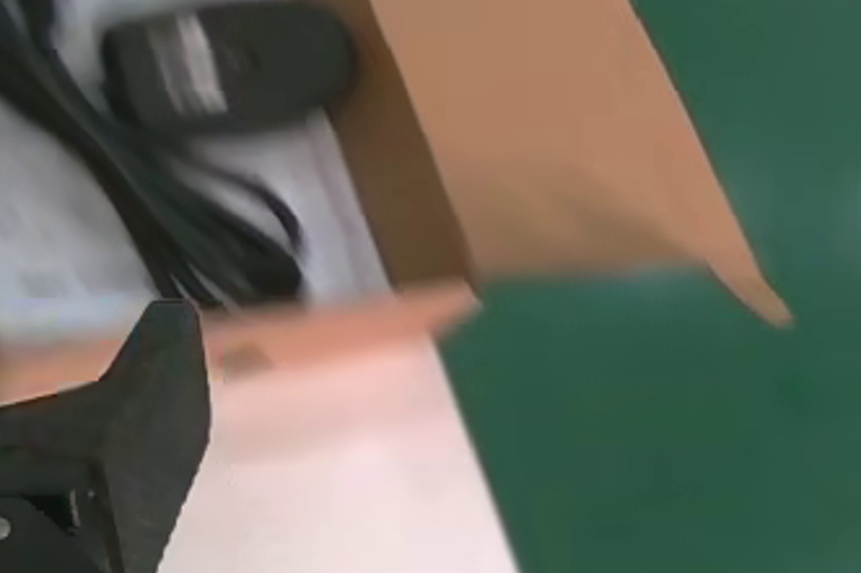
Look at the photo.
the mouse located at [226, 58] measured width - 5.1cm
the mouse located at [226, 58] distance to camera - 42.1cm
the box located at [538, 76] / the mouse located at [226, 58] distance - 14.4cm
